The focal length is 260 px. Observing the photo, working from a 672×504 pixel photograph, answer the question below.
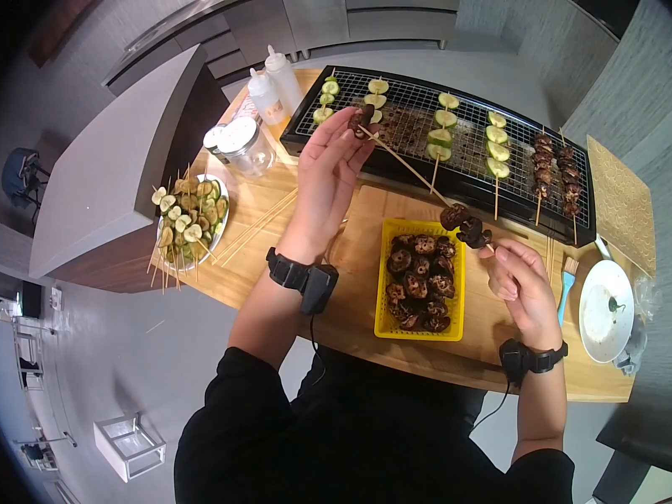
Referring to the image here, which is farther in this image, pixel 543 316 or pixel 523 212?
pixel 523 212

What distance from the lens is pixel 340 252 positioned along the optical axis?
0.410m

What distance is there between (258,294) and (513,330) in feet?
1.309

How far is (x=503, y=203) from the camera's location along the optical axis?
37.7cm

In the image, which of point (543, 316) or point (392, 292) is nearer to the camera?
point (543, 316)

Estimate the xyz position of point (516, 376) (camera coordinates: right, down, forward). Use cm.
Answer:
(27.3, 19.3, 29.1)

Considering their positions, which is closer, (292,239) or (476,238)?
(476,238)

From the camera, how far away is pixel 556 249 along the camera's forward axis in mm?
355

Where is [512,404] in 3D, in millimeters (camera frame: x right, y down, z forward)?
(296, 262, 307)

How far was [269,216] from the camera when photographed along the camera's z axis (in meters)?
0.467

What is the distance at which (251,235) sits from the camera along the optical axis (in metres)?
0.461

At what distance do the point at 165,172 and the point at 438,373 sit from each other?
0.699m

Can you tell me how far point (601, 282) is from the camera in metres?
0.305

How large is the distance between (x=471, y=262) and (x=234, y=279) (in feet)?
1.351

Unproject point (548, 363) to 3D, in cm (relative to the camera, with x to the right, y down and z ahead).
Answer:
(29.6, 15.7, 24.5)

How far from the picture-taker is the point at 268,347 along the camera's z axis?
35.4 cm

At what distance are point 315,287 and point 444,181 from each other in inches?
10.99

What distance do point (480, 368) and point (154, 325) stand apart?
1.596m

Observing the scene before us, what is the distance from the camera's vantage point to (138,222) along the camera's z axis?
1.364ft

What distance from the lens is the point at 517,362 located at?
0.903ft

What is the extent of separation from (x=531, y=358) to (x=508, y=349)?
0.045m
